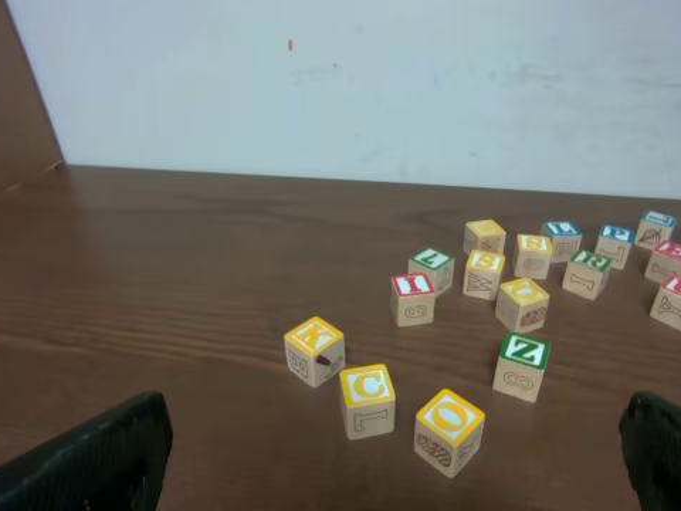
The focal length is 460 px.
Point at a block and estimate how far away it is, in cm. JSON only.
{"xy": [450, 418], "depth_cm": 25.8}
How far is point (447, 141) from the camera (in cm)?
58.8
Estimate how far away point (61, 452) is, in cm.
6.9
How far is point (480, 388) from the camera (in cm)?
31.6
